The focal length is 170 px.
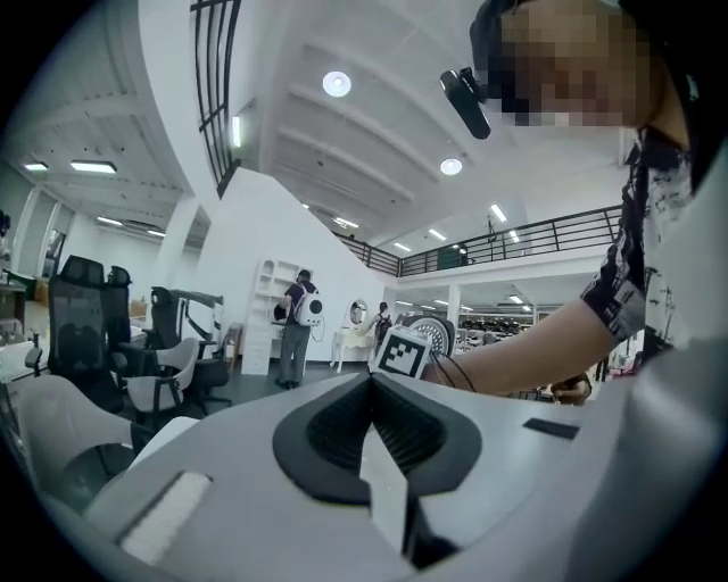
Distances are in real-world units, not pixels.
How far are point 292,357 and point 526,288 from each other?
5.94m

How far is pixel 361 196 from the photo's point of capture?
21.189 feet

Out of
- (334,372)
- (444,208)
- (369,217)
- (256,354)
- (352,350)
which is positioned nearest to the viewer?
(256,354)

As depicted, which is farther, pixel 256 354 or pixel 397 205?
pixel 397 205

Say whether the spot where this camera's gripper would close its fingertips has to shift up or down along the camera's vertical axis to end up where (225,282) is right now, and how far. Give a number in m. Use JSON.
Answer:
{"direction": "up", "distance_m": 0.156}

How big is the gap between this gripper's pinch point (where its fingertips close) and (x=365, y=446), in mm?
582

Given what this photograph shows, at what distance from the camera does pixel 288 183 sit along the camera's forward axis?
19.185 ft

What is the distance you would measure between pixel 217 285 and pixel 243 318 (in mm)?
729

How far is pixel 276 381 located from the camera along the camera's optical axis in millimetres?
2127

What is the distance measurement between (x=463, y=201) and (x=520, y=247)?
238.6cm

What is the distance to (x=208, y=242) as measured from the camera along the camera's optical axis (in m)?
2.34

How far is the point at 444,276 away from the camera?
15.566 ft

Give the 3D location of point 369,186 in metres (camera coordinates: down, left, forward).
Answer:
(-3.875, -0.097, 5.971)

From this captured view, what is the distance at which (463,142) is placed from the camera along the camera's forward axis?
356.7 centimetres

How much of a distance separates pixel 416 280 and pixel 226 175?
19.103 feet

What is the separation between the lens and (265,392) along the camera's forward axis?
5.808 feet

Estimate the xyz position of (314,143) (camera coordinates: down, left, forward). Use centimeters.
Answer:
(-442.1, 158.5, 418.7)

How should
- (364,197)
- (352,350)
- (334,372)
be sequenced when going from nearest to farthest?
(334,372) → (352,350) → (364,197)

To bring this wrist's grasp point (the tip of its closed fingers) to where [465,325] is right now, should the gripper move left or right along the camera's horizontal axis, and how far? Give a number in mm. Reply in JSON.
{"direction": "right", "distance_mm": 2580}

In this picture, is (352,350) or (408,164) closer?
(352,350)

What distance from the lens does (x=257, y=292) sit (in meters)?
2.59

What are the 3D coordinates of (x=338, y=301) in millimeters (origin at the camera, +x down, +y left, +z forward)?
(284, 599, 3603)

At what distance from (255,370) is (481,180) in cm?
725.6

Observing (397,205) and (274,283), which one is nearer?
(274,283)

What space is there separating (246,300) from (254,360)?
104.3 cm

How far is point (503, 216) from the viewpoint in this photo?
16.787 feet

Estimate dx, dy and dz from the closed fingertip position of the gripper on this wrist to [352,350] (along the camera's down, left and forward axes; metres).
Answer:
(1.313, 0.325, 3.508)
